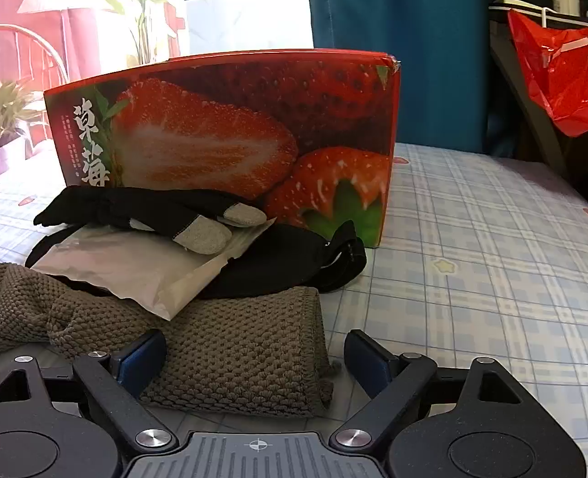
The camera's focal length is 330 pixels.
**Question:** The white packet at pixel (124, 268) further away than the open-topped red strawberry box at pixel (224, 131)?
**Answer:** nope

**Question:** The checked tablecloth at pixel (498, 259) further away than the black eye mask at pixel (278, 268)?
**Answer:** yep

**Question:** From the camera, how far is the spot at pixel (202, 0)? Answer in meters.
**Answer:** approximately 1.679 meters

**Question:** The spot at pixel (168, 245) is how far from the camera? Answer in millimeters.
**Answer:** approximately 195 millimeters

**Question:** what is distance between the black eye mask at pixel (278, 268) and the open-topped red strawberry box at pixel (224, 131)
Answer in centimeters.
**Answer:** approximately 10.3 centimeters

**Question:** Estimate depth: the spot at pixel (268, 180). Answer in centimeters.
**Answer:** approximately 23.4 centimeters

